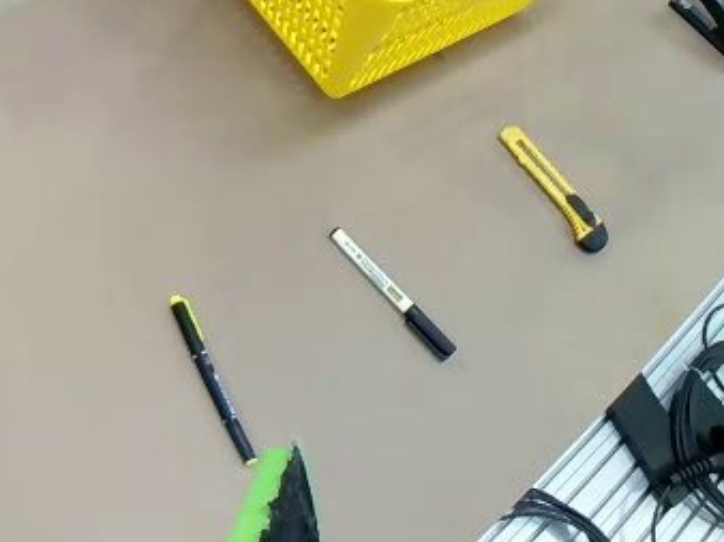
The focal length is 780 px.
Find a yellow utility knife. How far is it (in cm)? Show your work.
Pixel: (592, 236)
Opposite edges: (511, 126), (601, 249)
Size in the image = √((601 - 511)² + (249 - 126)²) = 152 px
Physical size ≈ 14.5 cm
Depth = focal length × physical size / size in the image = 780 × 14.5 / 152 = 74.4 cm
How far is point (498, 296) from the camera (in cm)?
65.6
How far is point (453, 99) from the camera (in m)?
0.74
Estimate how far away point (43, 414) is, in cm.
46.7
